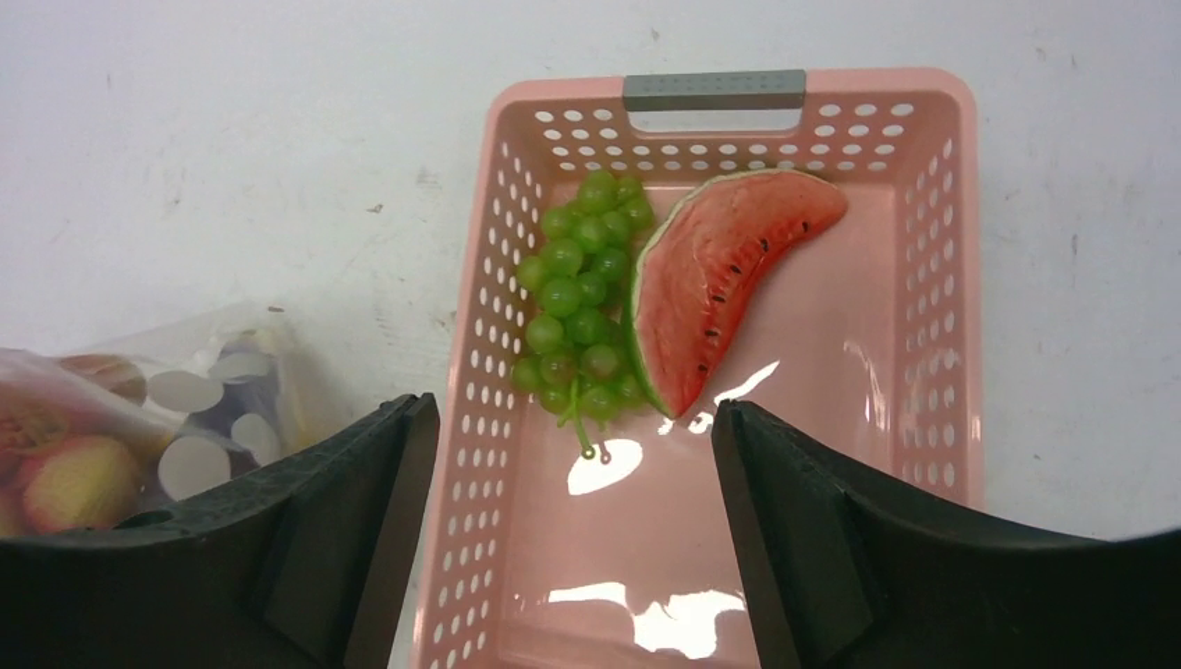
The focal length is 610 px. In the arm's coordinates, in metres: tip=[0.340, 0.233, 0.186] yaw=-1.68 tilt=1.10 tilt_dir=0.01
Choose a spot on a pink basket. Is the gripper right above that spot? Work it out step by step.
Pink basket: at (580, 577)
Spot straight below the gripper: (657, 438)
Gap right in the image ~ -0.042 m
Gap up in the image ~ -0.072 m
Image right, in the arm's axes = (cos(yaw), sin(yaw)) = (cos(-1.68), sin(-1.68)) = (-0.109, -0.994)
Image up, in the arm's axes = (-sin(yaw), cos(yaw)) = (0.994, -0.109)
Move = gap right * image right + gap up * image up = -0.042 * (-0.109, -0.994) + (-0.072) * (0.994, -0.109) = (-0.067, 0.050) m
New position = tip + move = (0.340, 0.233) + (-0.067, 0.050) = (0.273, 0.283) m
Distance to move = sqrt((-0.067)**2 + 0.050**2) = 0.084 m
Lined up (within 0.02 m)? 0.084 >= 0.02, so no
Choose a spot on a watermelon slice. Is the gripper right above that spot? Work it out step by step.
Watermelon slice: at (752, 215)
Spot straight below the gripper: (657, 438)
Gap right in the image ~ 0.054 m
Gap up in the image ~ 0.107 m
Image right, in the arm's axes = (cos(yaw), sin(yaw)) = (cos(-1.68), sin(-1.68)) = (-0.109, -0.994)
Image up, in the arm's axes = (-sin(yaw), cos(yaw)) = (0.994, -0.109)
Move = gap right * image right + gap up * image up = 0.054 * (-0.109, -0.994) + 0.107 * (0.994, -0.109) = (0.100, -0.065) m
New position = tip + move = (0.340, 0.233) + (0.100, -0.065) = (0.440, 0.168) m
Distance to move = sqrt(0.100**2 + (-0.065)**2) = 0.119 m
Lined up (within 0.02 m)? 0.119 >= 0.02, so no
